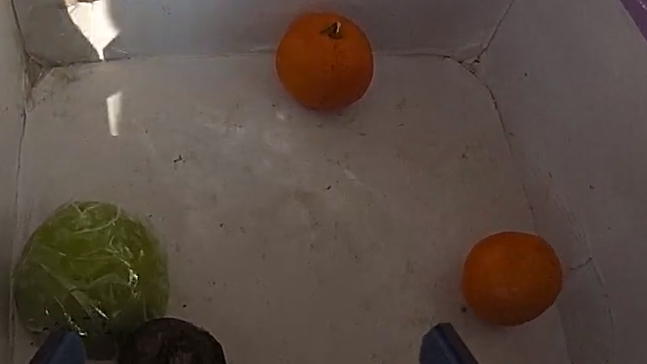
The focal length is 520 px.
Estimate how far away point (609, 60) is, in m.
0.169
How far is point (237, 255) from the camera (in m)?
0.206
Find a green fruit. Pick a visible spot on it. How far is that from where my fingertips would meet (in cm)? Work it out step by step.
Where the fingertips would meet: pixel (253, 337), depth ≈ 13.1 cm
Green fruit: pixel (90, 271), depth ≈ 16.4 cm
Forward = object depth − fingertip depth = 16.4 − 13.1 = 3.3 cm
Right of the fingertips ≈ -5.4 cm
Down from the fingertips ≈ -1.2 cm
Distance = √(forward² + right² + down²) = √(3.3² + (-5.4)² + (-1.2)²) = 6.4 cm
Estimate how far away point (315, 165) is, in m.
0.227
